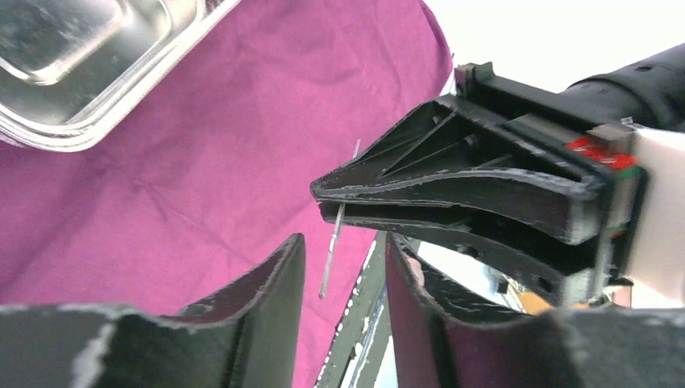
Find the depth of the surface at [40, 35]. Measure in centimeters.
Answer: 22.6 centimeters
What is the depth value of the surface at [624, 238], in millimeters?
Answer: 118 millimeters
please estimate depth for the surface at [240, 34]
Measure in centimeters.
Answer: 34.3 centimeters
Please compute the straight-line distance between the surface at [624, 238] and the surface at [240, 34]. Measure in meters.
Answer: 0.348 meters
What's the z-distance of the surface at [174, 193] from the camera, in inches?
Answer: 11.5 inches
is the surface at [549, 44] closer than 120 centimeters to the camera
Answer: yes
